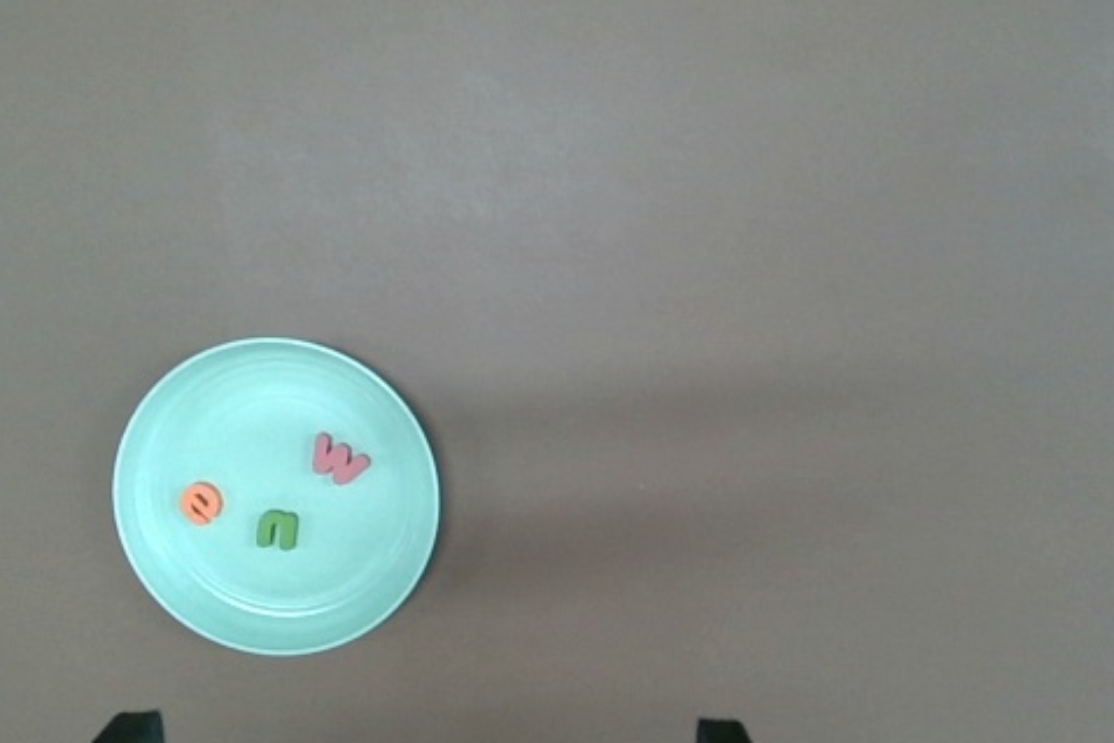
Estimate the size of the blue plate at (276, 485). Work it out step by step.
Physical span ≈ 19.7 cm
Edges: (113, 496), (436, 496)
Span in the image = 436 - 113 = 323 px
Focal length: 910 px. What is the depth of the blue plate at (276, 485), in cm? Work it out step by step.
Distance = focal length × physical span / span in the image = 910 × 19.7 / 323 = 55.5 cm
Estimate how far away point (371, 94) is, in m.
0.536
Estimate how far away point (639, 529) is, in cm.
57.5
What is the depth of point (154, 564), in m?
0.561
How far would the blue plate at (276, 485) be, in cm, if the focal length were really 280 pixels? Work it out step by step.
Distance = focal length × physical span / span in the image = 280 × 19.7 / 323 = 17.1 cm
